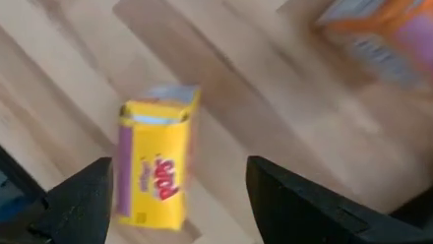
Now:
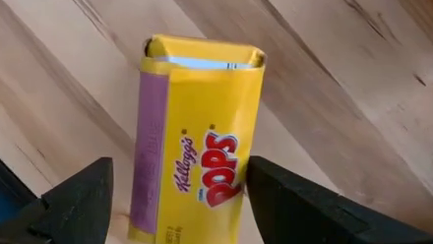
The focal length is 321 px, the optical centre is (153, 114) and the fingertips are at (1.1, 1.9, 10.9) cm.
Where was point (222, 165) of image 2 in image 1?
[166, 176]
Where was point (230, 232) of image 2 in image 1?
[175, 215]
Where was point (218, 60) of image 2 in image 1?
[162, 117]
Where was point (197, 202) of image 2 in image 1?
[153, 198]
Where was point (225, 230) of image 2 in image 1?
[172, 214]
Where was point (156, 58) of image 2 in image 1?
[126, 117]
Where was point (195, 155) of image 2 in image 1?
[150, 171]
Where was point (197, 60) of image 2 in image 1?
[149, 117]
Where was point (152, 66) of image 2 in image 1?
[123, 121]
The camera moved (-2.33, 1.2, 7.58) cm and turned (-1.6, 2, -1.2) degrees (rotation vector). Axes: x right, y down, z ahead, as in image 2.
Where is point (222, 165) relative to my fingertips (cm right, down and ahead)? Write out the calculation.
Same point in image 1: (166, 176)
Lens distortion: small
With the camera's turn undone = (166, 176) rotated by (1.6, -2, 1.2) degrees = (154, 167)
Disparity in x = 154 − 222 = -68 px
Pixels from centre = 154 − 153 = 1 px
Depth = (focal length × move right − pixels from centre × move ahead) ÷ disparity = (321 × (-2.33) − 1 × 7.58) ÷ (-68) = (-747.93 − 7.58) ÷ (-68) = -755.51 ÷ (-68) = 11.1 cm
Right of the camera = (x − centre x) × depth ÷ focal length = (222 − 153) × 11.1 ÷ 321 = 2.4 cm
Down from the camera = (y − centre y) × depth ÷ focal length = (165 − 114) × 11.1 ÷ 321 = 1.8 cm
From the fingertips = (right, down, depth) − fingertips = (2.4, 1.8, 11.1) − (1.1, 1.9, 10.9) = (1.3, -0.1, 0.2) cm
Between the fingers? yes
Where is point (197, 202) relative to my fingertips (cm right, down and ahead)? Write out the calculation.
Same point in image 1: (153, 198)
Lens distortion: small
With the camera's turn undone = (153, 198) rotated by (1.6, -2, 1.2) degrees = (140, 188)
Disparity in x = 140 − 197 = -57 px
Pixels from centre = 140 − 153 = -13 px
Depth = (focal length × move right − pixels from centre × move ahead) ÷ disparity = (321 × (-2.33) − (-13) × 7.58) ÷ (-57) = (-747.93 − (-98.54)) ÷ (-57) = -649.39 ÷ (-57) = 11.4 cm
Right of the camera = (x − centre x) × depth ÷ focal length = (197 − 153) × 11.4 ÷ 321 = 1.6 cm
Down from the camera = (y − centre y) × depth ÷ focal length = (202 − 114) × 11.4 ÷ 321 = 3.1 cm
From the fingertips = (right, down, depth) − fingertips = (1.6, 3.1, 11.4) − (1.1, 1.9, 10.9) = (0.5, 1.2, 0.5) cm
Between the fingers? maybe
